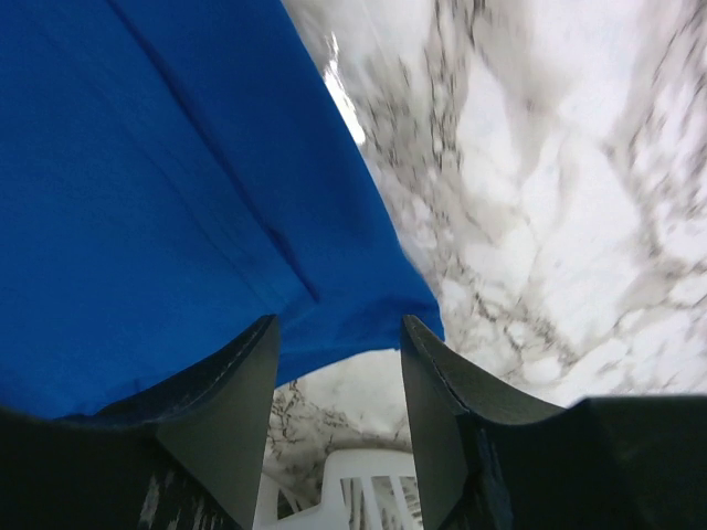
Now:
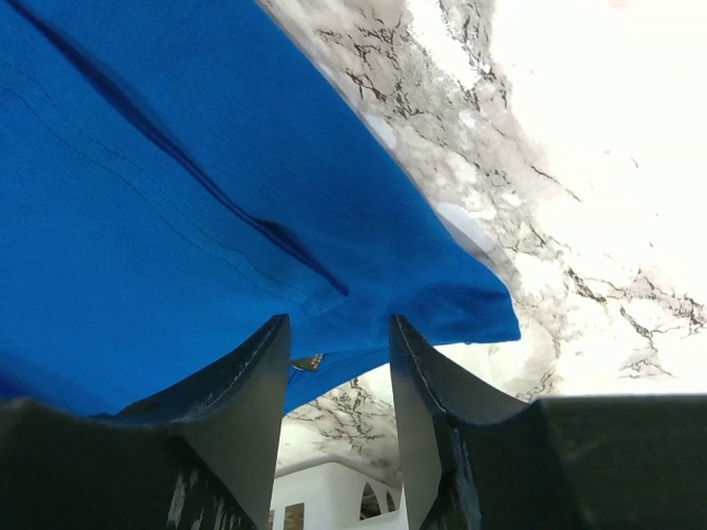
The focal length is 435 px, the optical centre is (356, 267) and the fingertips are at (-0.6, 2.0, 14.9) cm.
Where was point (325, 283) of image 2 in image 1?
[306, 287]
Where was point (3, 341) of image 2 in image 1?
out of view
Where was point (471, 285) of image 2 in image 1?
[414, 298]
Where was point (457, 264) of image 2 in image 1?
[407, 280]
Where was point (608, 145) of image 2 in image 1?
[514, 208]
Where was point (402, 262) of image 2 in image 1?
[367, 275]
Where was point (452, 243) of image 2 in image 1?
[406, 263]
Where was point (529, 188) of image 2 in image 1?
[462, 230]
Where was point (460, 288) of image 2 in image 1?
[406, 300]
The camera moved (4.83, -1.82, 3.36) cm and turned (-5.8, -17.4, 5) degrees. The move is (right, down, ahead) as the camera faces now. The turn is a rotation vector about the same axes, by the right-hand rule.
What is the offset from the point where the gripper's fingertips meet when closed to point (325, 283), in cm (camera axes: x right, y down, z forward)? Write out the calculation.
Match in image 1: (306, 287)
Lens distortion: small
Without the rotation = (306, 287) rotated by (5.8, 17.4, -5) degrees = (439, 241)
Shift in x = 439 − 325 = 114 px
Pixels from centre = 439 − 356 = 83 px
Depth = (focal length × move right − pixels from centre × move ahead) ÷ shift = (435 × 4.83 − 83 × 3.36) ÷ 114 = (2101.05 − 278.88) ÷ 114 = 1822.17 ÷ 114 = 16.0 cm
Right of the camera = (x − centre x) × depth ÷ focal length = (325 − 356) × 16.0 ÷ 435 = -1.1 cm
Down from the camera = (y − centre y) × depth ÷ focal length = (283 − 267) × 16.0 ÷ 435 = 0.6 cm
Offset = (right, down, depth) − fingertips = (-1.1, 0.6, 16.0) − (-0.6, 2.0, 14.9) = (-0.5, -1.4, 1.1) cm
Would closing now pinch that exact spot? no
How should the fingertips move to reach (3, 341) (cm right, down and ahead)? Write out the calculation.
Match in image 1: out of view, so can't triangulate
Estimated depth ≈ 17.7 cm
Right of the camera ≈ -14.6 cm
Down from the camera ≈ 3.1 cm
Offset = (right, down, depth) − fingertips = (-14.6, 3.1, 17.7) − (-0.6, 2.0, 14.9) = (-14.0, 1.1, 2.8) cm
Would closing now pinch that exact spot? no
